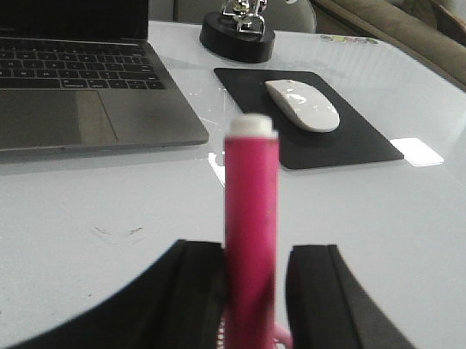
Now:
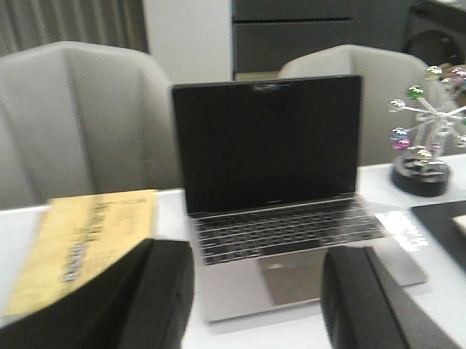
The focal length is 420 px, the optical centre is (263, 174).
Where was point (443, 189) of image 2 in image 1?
[264, 58]
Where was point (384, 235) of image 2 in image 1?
[166, 87]
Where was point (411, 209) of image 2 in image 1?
[217, 70]
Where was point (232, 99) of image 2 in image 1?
out of view
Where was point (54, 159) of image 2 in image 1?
out of view
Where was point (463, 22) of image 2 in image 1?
out of view
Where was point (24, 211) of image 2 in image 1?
out of view
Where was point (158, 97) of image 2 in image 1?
out of view
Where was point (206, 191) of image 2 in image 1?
out of view
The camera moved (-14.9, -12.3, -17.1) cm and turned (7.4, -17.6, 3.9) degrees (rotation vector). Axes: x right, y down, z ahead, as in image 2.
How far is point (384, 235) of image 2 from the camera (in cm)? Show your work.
Same point in image 1: (166, 87)
Lens distortion: small
Corrected for the turn = (166, 87) rotated by (-7.4, 17.6, -3.9) degrees = (294, 146)
Parallax in x = 294 − 384 = -90 px
Pixels from centre = 294 − 263 = 31 px
Depth = (focal length × move right − pixels from centre × move ahead) / parallax = (420 × (-14.9) − 31 × (-17.1)) / (-90) = (-6258 − (-530.1)) / (-90) = -5727.9 / (-90) = 63.6 cm
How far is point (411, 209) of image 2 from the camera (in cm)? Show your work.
Same point in image 1: (217, 70)
Lens distortion: small
Corrected for the turn = (217, 70) rotated by (-7.4, 17.6, -3.9) degrees = (342, 124)
Parallax in y = 124 − 209 = -85 px
Pixels from centre = 124 − 174 = -50 px
Depth = (focal length × move down − pixels from centre × move ahead) / parallax = (420 × (-12.3) − (-50) × (-17.1)) / (-85) = (-5166 − 855) / (-85) = -6021 / (-85) = 70.8 cm
